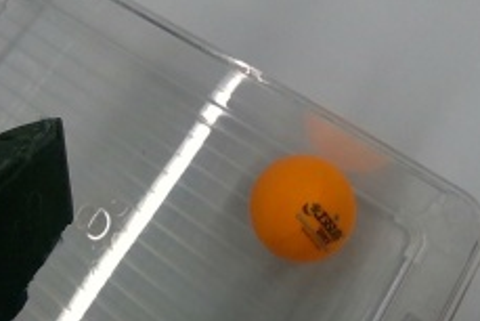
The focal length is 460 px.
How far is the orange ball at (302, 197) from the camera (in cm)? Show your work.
Real span ≈ 3.9 cm
Endpoints: (302, 156), (302, 261)
Span in the image = 261 - 156 = 105 px
Depth = focal length × real span / span in the image = 460 × 3.9 / 105 = 17.1 cm
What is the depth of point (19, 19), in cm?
25.7
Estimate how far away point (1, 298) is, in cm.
6.5
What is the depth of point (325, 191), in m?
0.165
